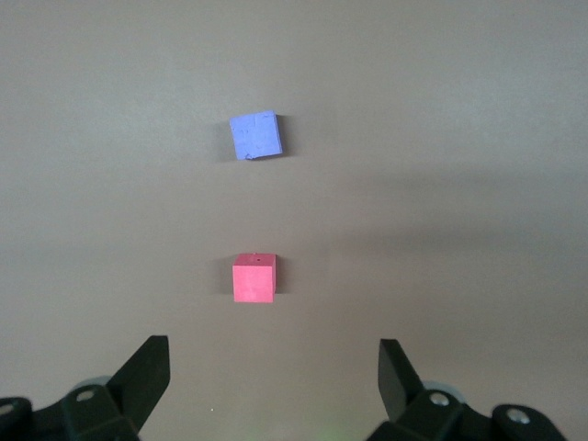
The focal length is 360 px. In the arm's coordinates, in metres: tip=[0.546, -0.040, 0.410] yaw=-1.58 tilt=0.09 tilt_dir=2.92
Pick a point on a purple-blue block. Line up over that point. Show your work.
Purple-blue block: pixel (255, 135)
Going straight down, the gripper lands at: (295, 217)
Offset right in the picture ~ -0.050 m
Offset up in the picture ~ 0.126 m
Picture right, in the arm's axes = (cos(yaw), sin(yaw)) = (cos(-1.58), sin(-1.58)) = (-0.009, -1.000)
Picture up, in the arm's axes = (-sin(yaw), cos(yaw)) = (1.000, -0.009)
Move = offset right * picture right + offset up * picture up = -0.050 * (-0.009, -1.000) + 0.126 * (1.000, -0.009) = (0.126, 0.049) m
New position = tip + move = (0.546, -0.040) + (0.126, 0.049) = (0.672, 0.009) m
Length of the move = sqrt(0.126**2 + 0.049**2) = 0.135 m
Lined up already (within 0.02 m)? 0.135 >= 0.02, so no
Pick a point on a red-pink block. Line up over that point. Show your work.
Red-pink block: pixel (254, 270)
Going straight down, the gripper lands at: (295, 217)
Offset right in the picture ~ -0.062 m
Offset up in the picture ~ -0.071 m
Picture right, in the arm's axes = (cos(yaw), sin(yaw)) = (cos(-1.58), sin(-1.58)) = (-0.009, -1.000)
Picture up, in the arm's axes = (-sin(yaw), cos(yaw)) = (1.000, -0.009)
Move = offset right * picture right + offset up * picture up = -0.062 * (-0.009, -1.000) + (-0.071) * (1.000, -0.009) = (-0.070, 0.063) m
New position = tip + move = (0.546, -0.040) + (-0.070, 0.063) = (0.476, 0.023) m
Length of the move = sqrt((-0.070)**2 + 0.063**2) = 0.094 m
Lined up already (within 0.02 m)? 0.094 >= 0.02, so no
